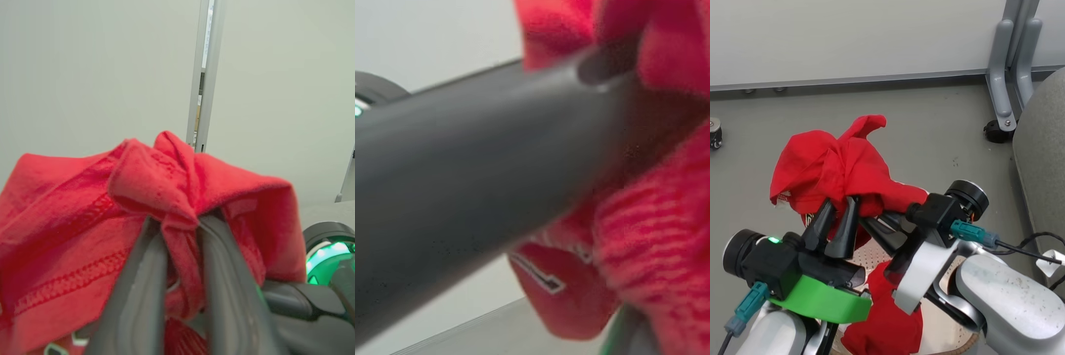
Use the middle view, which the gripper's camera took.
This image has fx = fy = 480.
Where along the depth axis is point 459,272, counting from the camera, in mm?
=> 76 mm.
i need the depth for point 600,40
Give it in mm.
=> 72 mm.
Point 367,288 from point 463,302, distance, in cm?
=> 84.1 cm.
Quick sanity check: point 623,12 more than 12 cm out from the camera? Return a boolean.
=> False
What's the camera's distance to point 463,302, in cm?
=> 88.6 cm.
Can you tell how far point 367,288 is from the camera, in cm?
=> 7.3 cm.
